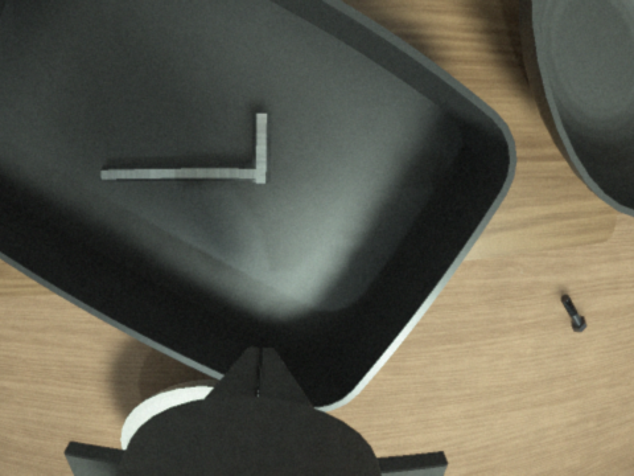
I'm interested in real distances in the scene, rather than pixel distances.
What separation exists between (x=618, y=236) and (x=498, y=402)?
128 millimetres

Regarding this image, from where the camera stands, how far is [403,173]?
0.567ft

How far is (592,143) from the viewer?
169 mm

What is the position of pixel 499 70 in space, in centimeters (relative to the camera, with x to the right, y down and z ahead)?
(8.5, -7.5, 16.4)

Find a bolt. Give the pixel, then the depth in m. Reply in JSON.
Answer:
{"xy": [572, 314], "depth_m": 0.206}

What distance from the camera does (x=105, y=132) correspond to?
0.154 m

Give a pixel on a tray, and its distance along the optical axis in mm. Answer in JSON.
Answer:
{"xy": [210, 250], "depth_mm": 176}

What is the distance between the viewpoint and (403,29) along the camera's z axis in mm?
155

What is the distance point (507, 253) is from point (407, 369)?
0.082 metres

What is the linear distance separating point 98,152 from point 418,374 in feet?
0.651

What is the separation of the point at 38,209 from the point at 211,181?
0.287 ft

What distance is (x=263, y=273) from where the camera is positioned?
0.182 m

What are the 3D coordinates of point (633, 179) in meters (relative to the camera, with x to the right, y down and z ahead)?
(0.161, -0.029, 0.163)

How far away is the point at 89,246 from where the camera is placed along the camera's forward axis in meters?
0.169

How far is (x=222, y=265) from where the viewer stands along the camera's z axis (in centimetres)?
17.9

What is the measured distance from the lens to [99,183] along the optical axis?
6.32 inches

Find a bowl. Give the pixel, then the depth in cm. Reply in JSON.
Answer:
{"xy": [618, 95], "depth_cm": 16.8}
